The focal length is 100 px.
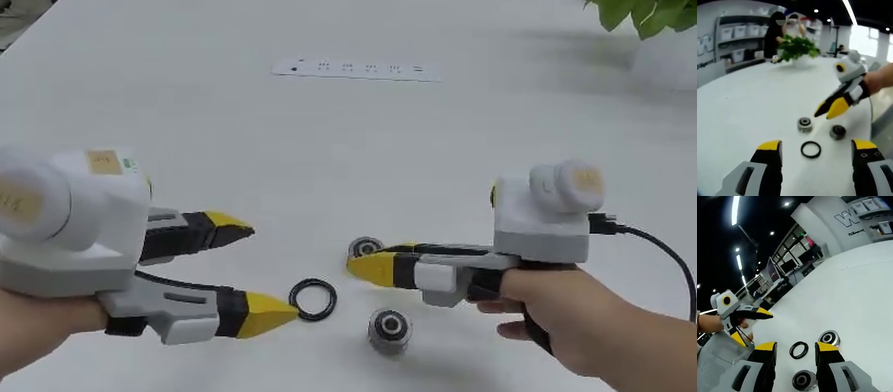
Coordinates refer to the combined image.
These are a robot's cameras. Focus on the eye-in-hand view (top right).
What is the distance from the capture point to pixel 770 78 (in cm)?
62.6

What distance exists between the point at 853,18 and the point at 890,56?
2556 millimetres

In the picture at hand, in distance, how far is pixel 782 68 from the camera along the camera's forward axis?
0.858m

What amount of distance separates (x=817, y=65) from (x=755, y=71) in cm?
62.7

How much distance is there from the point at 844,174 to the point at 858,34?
17.760 ft

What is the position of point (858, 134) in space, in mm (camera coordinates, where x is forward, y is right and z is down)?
(213, 169, 104)

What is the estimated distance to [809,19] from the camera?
9.743ft

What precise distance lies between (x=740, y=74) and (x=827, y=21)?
5.273m

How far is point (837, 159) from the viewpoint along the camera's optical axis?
16.7 cm

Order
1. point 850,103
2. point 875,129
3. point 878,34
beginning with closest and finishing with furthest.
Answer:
point 850,103 < point 875,129 < point 878,34

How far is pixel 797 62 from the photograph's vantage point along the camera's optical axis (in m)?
0.803

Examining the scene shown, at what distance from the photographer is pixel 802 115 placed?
30.8 centimetres

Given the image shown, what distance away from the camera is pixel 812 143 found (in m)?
0.215

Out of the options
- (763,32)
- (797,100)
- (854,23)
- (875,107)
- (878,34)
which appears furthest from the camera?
(854,23)

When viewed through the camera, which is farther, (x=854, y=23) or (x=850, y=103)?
(x=854, y=23)

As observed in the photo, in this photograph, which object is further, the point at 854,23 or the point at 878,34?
the point at 854,23

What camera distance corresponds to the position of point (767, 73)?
0.743 metres

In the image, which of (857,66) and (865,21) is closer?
(857,66)

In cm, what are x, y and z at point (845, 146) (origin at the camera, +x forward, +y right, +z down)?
(19.2, 11.5, 12.0)

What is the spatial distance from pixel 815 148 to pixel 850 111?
194 millimetres

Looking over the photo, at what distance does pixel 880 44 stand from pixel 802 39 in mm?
4843

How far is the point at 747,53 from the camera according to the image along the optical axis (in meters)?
1.929

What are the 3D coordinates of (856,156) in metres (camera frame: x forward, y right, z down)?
(0.064, 0.052, 0.054)
